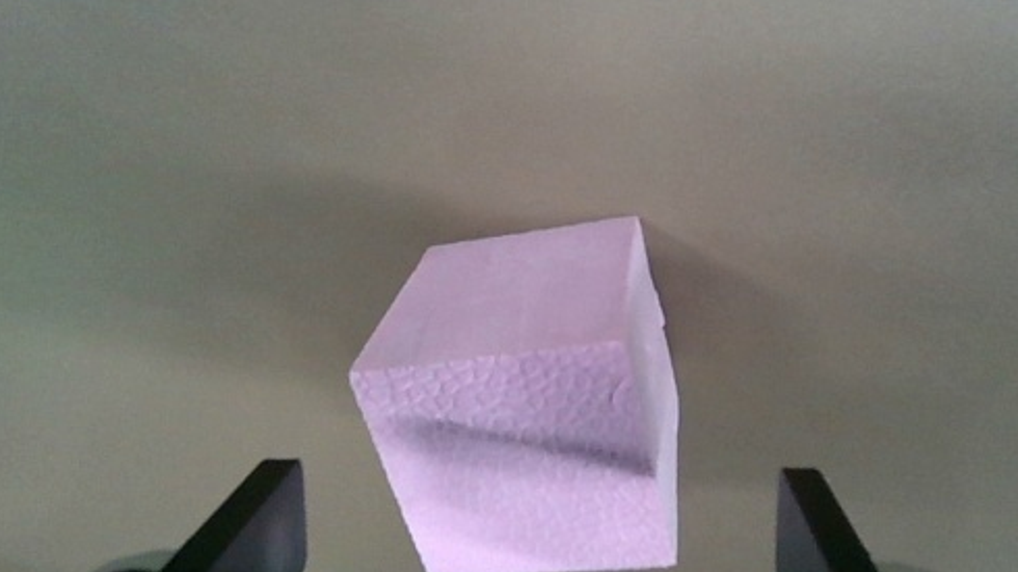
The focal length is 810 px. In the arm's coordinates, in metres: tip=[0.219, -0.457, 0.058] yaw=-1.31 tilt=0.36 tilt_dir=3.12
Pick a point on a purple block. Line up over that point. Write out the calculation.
Purple block: pixel (514, 375)
Where the gripper would land: (545, 488)
Gap right in the image ≈ -0.005 m
Gap up in the image ≈ 0.028 m
Image right, in the arm's axes = (cos(yaw), sin(yaw)) = (cos(-1.31), sin(-1.31)) = (0.258, -0.966)
Image up, in the arm's axes = (-sin(yaw), cos(yaw)) = (0.966, 0.258)
Move = gap right * image right + gap up * image up = -0.005 * (0.258, -0.966) + 0.028 * (0.966, 0.258) = (0.026, 0.012) m
Target = tip + move = (0.219, -0.457) + (0.026, 0.012) = (0.245, -0.445) m
Length of the move = sqrt(0.026^2 + 0.012^2) = 0.029 m
Already lined up (within 0.02 m)? 0.029 >= 0.02, so no
